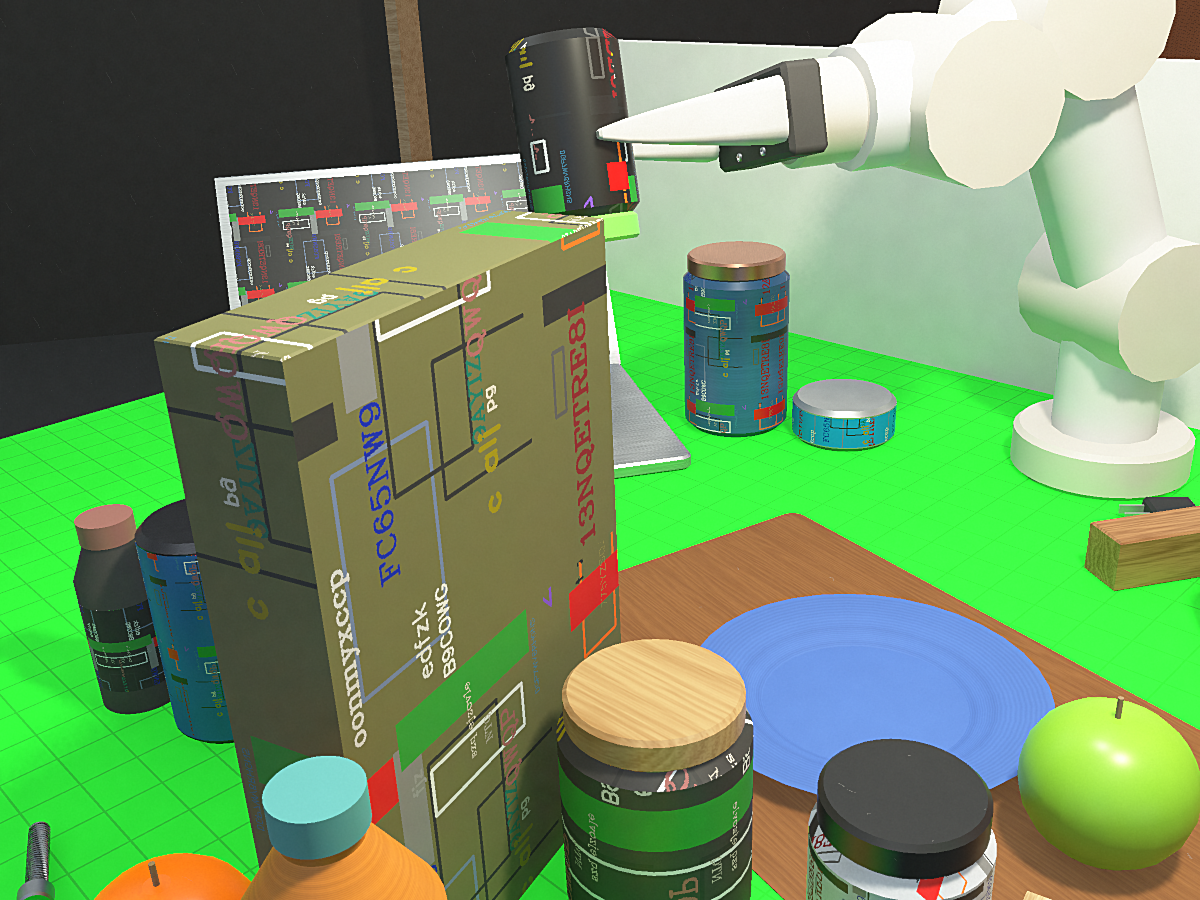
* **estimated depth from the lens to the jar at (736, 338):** 95.6 cm
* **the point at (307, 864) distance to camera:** 34.0 cm
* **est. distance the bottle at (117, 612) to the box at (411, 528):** 31.1 cm
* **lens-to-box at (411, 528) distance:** 40.8 cm
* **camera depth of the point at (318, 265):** 110.8 cm
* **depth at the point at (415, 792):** 43.6 cm
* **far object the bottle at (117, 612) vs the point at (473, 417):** the bottle at (117, 612)
